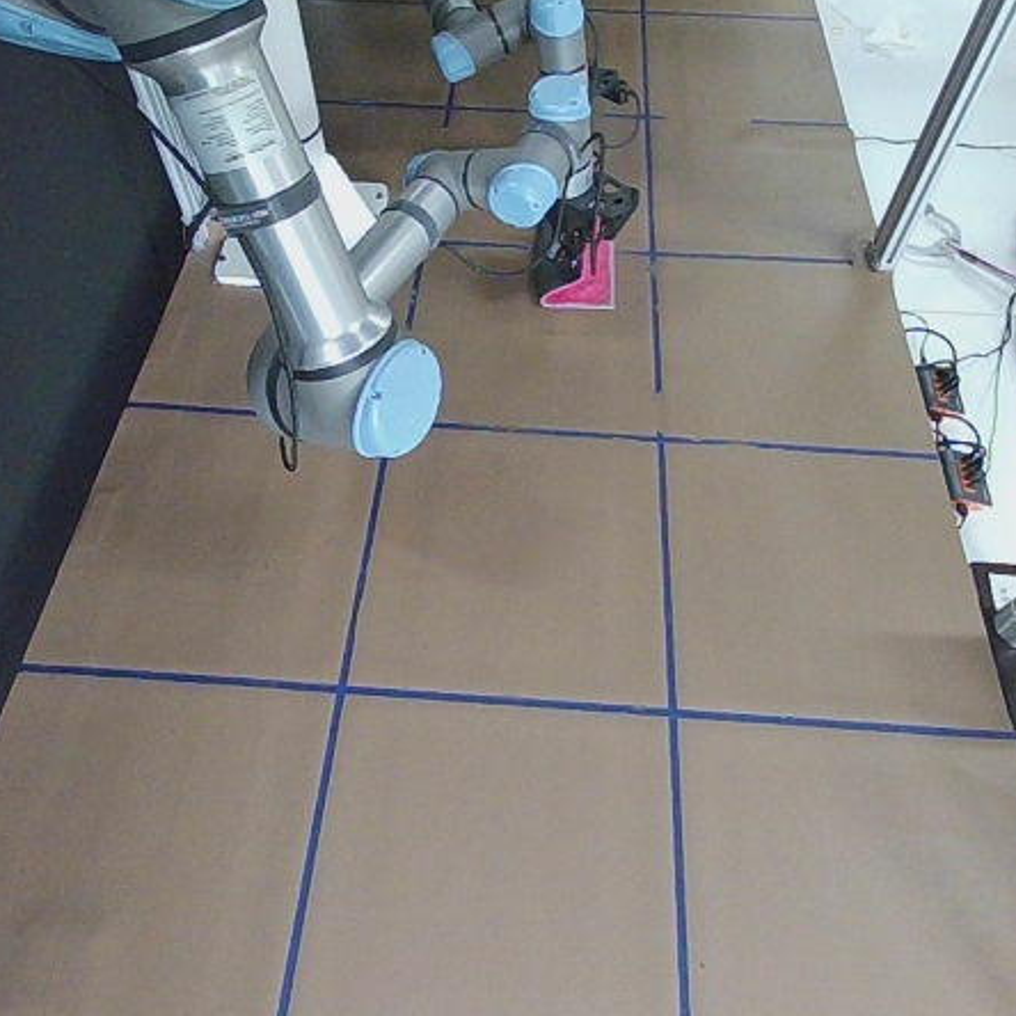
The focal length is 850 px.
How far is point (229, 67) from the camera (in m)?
0.635
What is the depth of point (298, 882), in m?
0.901
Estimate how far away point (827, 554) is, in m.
1.125
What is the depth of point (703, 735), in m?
0.988
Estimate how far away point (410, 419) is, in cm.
82.9
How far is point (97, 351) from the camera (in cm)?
136.8
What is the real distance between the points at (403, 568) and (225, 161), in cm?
59.3
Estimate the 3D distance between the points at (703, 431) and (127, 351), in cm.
98.3
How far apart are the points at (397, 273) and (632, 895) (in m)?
0.742
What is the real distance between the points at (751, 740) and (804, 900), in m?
0.169
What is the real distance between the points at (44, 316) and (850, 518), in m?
1.156
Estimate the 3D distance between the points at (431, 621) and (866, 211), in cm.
108.9
